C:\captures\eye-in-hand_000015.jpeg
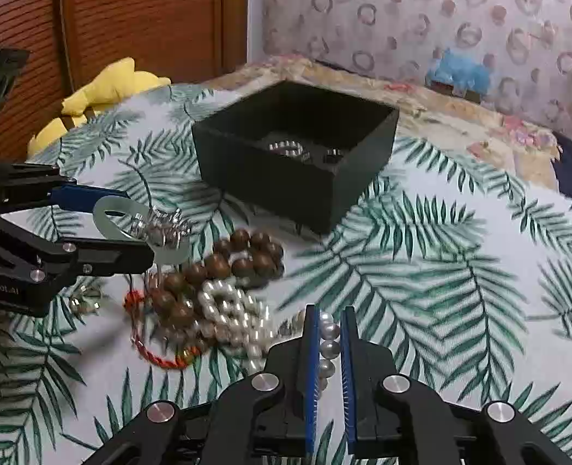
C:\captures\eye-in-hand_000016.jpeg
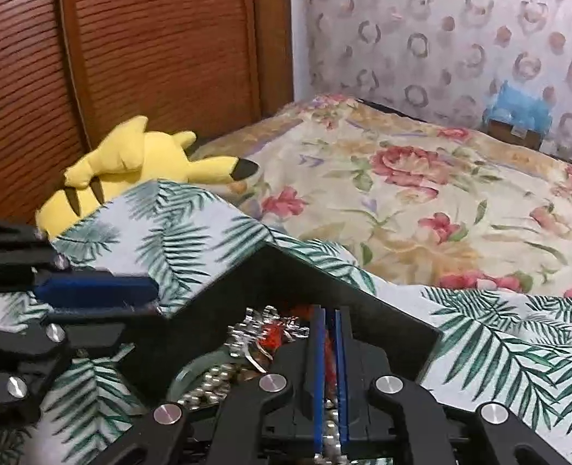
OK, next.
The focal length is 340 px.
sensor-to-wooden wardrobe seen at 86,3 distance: 62.6 centimetres
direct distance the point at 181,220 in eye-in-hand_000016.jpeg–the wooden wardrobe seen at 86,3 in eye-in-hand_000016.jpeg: 78.9 centimetres
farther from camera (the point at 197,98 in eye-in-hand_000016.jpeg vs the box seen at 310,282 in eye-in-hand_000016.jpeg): the point at 197,98 in eye-in-hand_000016.jpeg
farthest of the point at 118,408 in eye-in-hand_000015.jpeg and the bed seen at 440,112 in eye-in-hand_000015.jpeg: the bed seen at 440,112 in eye-in-hand_000015.jpeg
